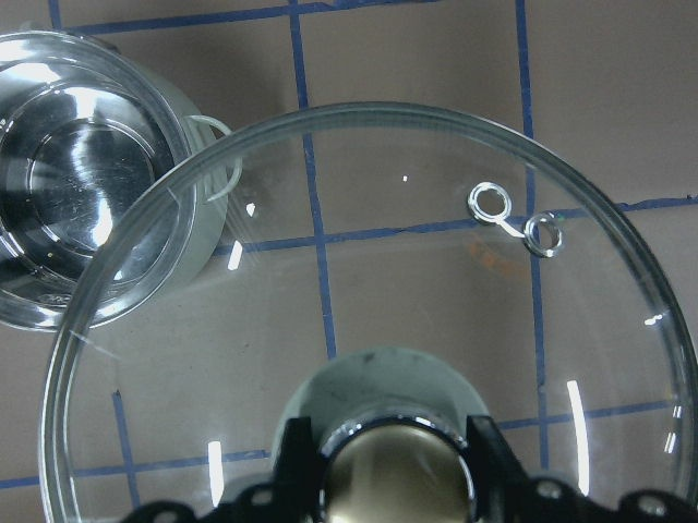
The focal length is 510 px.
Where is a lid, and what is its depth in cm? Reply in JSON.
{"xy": [418, 228], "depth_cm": 55.5}
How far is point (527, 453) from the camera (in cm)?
59.2
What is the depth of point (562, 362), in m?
0.581
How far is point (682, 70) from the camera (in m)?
0.544
